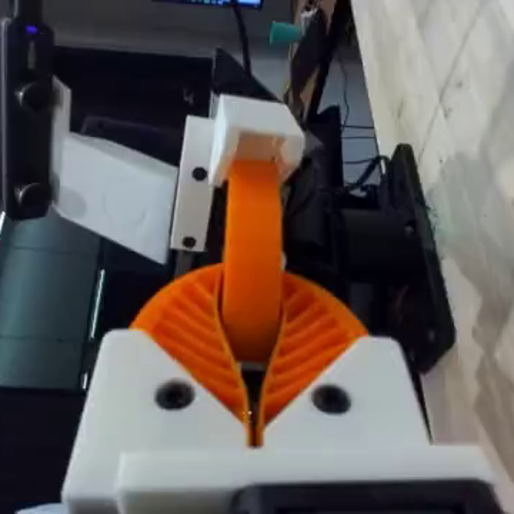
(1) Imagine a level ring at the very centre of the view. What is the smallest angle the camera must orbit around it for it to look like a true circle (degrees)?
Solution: 85
